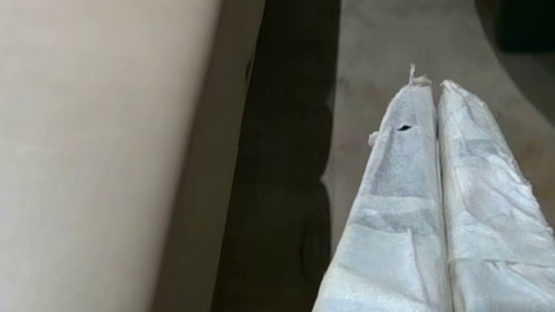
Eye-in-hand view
- camera range to pixel 198,198 (m): 0.496
- depth of pixel 19,72 (m): 0.454
- 3D distance between pixel 489,56 and pixel 260,171 (m): 0.482
